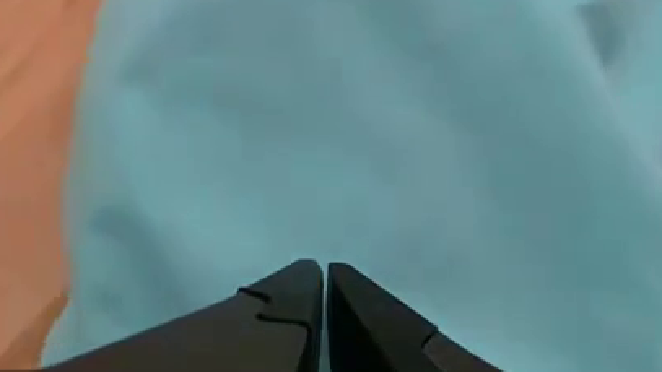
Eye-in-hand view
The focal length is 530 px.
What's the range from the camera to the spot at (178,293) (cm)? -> around 13.3 centimetres
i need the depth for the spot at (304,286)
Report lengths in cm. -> around 9.1 centimetres
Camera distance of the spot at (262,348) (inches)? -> around 2.4 inches
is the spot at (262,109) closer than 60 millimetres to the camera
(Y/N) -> N
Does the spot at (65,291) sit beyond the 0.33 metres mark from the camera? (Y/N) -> N
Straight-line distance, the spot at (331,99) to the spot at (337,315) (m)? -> around 0.083 metres
